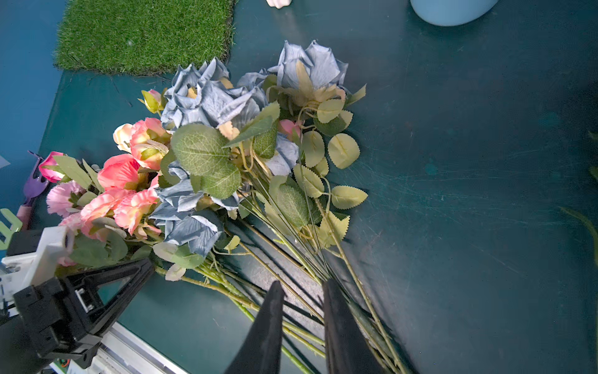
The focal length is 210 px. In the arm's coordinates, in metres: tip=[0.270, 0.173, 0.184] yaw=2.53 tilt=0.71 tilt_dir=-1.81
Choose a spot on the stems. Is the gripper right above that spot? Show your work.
Stems: at (324, 265)
Where the gripper would land: (339, 250)
Offset right in the picture ≈ -0.021 m
Offset up in the picture ≈ -0.019 m
Picture right, in the arm's axes = (cos(yaw), sin(yaw)) = (cos(2.53), sin(2.53)) = (-0.819, 0.574)
Picture up, in the arm's axes = (-sin(yaw), cos(yaw)) = (-0.574, -0.819)
Move = offset right × picture right + offset up × picture up = -0.021 × (-0.819, 0.574) + (-0.019) × (-0.574, -0.819) = (0.028, 0.004) m
Target = tip + move = (0.270, 0.173) + (0.028, 0.004) = (0.298, 0.177) m
Distance to move = √(0.028² + 0.004²) = 0.028 m
Lined up (within 0.02 m)? 0.028 ≥ 0.02, so no
